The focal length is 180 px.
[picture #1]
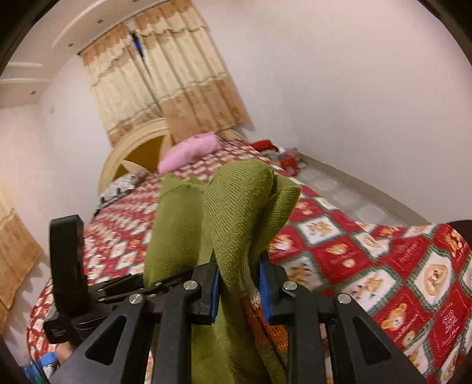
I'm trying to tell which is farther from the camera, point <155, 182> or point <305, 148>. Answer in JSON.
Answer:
{"estimate": "point <305, 148>"}
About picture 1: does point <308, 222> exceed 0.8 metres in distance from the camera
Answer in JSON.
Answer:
{"estimate": false}
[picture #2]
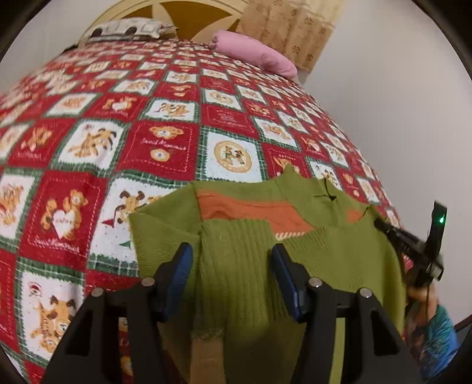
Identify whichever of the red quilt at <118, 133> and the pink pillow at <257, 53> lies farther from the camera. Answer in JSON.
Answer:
{"estimate": "pink pillow"}
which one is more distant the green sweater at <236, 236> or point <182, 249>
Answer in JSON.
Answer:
{"estimate": "green sweater at <236, 236>"}
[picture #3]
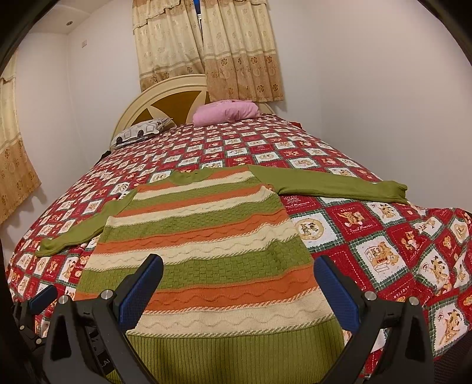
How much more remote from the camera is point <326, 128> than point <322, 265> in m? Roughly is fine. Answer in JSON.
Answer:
{"estimate_m": 1.7}
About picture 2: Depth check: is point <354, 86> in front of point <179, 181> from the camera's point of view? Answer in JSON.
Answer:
{"estimate": false}
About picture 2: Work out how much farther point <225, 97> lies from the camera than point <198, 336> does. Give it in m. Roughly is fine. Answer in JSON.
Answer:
{"estimate_m": 0.3}
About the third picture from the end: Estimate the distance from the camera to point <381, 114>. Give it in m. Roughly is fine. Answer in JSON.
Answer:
{"estimate_m": 0.7}
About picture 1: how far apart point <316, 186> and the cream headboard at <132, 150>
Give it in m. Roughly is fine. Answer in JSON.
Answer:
{"estimate_m": 1.9}
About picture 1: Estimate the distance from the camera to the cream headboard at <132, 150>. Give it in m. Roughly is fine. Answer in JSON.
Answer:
{"estimate_m": 1.7}
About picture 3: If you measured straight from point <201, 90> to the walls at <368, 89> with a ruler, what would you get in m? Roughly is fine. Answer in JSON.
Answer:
{"estimate_m": 1.6}
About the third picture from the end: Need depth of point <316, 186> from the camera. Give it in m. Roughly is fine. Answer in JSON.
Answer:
{"estimate_m": 1.6}
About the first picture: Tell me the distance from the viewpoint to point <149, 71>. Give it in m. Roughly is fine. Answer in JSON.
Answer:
{"estimate_m": 1.4}
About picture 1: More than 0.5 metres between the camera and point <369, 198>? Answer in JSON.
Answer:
{"estimate": true}
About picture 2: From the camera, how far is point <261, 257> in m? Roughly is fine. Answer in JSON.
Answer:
{"estimate_m": 0.1}
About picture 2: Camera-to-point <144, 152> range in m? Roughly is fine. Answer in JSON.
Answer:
{"estimate_m": 0.2}
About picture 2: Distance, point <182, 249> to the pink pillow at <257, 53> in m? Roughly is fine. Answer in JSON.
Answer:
{"estimate_m": 1.1}
